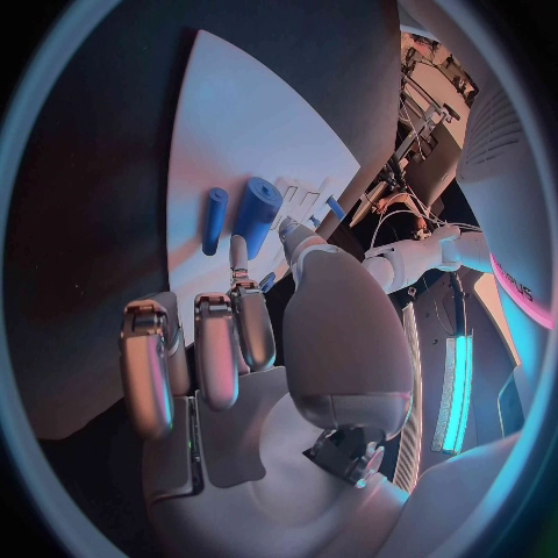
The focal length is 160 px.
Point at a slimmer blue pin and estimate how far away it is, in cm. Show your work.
Position in the image: (214, 220)
Opposite edges: (209, 255), (219, 188)
Span in pixels = sqrt((219 - 209)^2 + (255 - 188)^2) = 68 px
Actual span: about 4.9 cm
Depth = focal length * actual span / span in pixels = 160 * 4.9 / 68 = 11.5 cm
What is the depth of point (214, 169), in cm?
9.2
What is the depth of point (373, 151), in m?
0.311
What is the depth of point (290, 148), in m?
0.127
